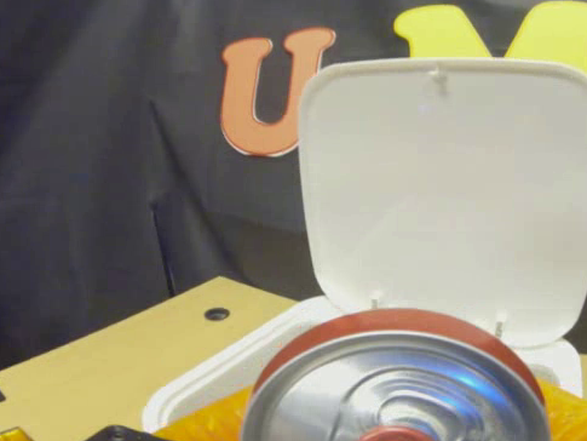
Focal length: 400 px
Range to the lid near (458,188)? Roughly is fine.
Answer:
8 in.
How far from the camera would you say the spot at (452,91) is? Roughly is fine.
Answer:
7 in.
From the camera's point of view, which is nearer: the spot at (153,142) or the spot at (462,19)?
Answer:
The spot at (462,19).
